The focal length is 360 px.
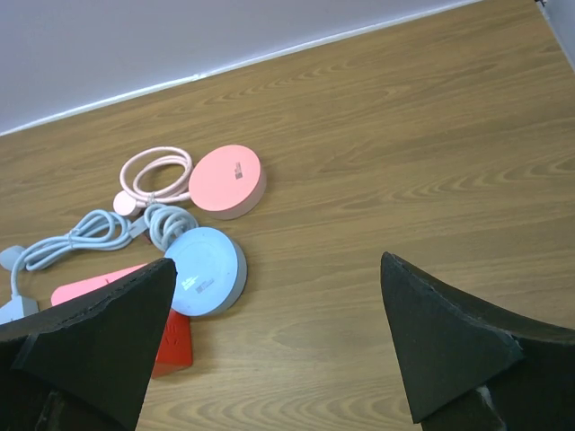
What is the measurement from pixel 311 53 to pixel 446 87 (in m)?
0.22

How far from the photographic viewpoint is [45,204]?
0.60m

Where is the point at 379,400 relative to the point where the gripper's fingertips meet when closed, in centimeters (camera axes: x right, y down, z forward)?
(8.7, 14.6, 17.0)

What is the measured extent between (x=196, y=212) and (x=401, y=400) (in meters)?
0.33

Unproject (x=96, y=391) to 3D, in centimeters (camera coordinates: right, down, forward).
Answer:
(-4.9, 4.4, 8.9)

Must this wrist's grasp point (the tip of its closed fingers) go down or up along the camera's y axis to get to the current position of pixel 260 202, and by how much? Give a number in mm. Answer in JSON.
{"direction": "up", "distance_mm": 39}

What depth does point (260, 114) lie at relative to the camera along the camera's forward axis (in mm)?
535

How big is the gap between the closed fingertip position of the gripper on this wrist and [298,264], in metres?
0.26

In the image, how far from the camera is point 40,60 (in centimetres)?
61.7

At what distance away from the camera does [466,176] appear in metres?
0.39

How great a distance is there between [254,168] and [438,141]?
0.23 meters

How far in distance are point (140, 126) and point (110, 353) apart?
59.3 cm

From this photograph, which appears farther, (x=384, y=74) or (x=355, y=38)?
(x=355, y=38)

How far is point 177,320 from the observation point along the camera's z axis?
388mm

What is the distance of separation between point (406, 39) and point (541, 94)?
0.652ft

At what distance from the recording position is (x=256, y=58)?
0.60 metres

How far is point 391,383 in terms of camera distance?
0.32 m

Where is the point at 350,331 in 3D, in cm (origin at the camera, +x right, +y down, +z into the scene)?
(6.1, 11.4, 35.4)

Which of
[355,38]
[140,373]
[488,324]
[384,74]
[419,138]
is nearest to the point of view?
[488,324]

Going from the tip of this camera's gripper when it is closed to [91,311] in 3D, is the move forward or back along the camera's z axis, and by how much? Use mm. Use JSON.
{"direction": "back", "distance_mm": 59}

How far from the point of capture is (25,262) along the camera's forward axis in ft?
1.69

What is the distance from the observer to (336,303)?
37.1 cm

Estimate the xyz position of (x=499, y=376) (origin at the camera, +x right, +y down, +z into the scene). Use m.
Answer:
(0.039, 0.030, 0.066)

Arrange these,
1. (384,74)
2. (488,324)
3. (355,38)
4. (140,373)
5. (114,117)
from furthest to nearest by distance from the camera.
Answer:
(114,117) > (355,38) > (384,74) > (140,373) > (488,324)

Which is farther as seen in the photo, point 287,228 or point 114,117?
point 114,117

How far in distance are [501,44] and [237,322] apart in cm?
48.3

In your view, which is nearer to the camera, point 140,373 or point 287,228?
point 140,373
